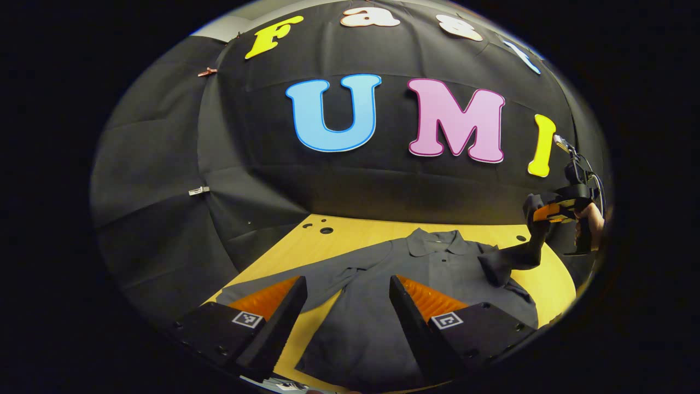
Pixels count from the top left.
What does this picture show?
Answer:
A fisheye view of a gripper over a dark shirt laid on a yellow table, with colourful letters on a black backdrop behind it.
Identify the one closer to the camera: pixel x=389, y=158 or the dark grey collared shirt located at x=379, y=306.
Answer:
the dark grey collared shirt located at x=379, y=306
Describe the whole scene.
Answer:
A dark collared shirt is spread out on a yellow wooden table, with a gripper's two black and orange fingers in front of it. Another black and orange device is at the right, near one of the shirt's sleeves. Behind the table hangs a black cloth with large colourful letters on it.
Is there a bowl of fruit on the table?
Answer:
No, there isn't.
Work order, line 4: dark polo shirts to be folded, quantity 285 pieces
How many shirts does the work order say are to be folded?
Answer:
285 pieces
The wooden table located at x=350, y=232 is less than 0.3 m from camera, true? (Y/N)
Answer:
N
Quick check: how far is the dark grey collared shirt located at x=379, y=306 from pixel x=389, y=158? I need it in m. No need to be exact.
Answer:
around 0.50 m
